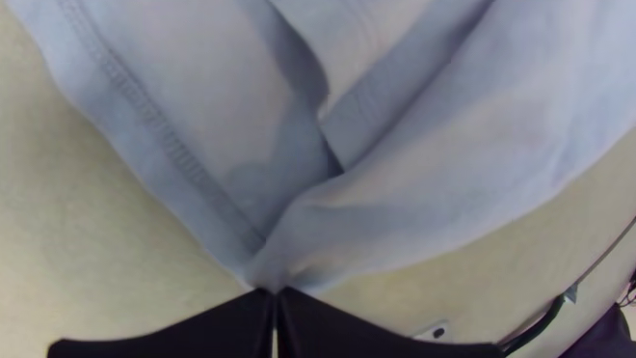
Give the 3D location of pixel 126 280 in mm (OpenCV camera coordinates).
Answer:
(-70, 37, 104)

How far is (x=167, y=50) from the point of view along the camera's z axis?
0.07m

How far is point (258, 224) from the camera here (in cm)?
10.5

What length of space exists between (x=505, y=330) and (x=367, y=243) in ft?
0.66

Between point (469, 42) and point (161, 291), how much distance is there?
0.14 m

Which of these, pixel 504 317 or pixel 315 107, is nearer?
pixel 315 107

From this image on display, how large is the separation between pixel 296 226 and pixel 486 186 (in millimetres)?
72

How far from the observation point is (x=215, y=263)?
0.11 m

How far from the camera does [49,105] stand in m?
0.07

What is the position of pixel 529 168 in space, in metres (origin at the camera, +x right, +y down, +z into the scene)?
(0.084, -0.006, 0.112)

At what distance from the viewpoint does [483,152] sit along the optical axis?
0.11m

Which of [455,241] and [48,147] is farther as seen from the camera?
[455,241]

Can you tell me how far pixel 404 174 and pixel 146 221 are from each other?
0.275 feet

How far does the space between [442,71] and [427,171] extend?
0.03 meters

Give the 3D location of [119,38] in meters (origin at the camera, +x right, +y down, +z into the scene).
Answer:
(-0.049, -0.038, 0.069)

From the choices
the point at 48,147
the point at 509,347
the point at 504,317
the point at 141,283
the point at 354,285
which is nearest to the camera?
the point at 48,147

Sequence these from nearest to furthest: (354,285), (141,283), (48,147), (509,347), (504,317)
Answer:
(48,147) → (141,283) → (354,285) → (504,317) → (509,347)

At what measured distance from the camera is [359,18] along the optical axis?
8.1cm

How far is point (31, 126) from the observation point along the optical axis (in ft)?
0.23

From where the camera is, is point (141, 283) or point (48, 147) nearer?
point (48, 147)

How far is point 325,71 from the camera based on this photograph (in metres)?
0.09

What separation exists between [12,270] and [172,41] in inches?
4.38

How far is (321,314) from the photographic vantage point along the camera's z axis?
71mm
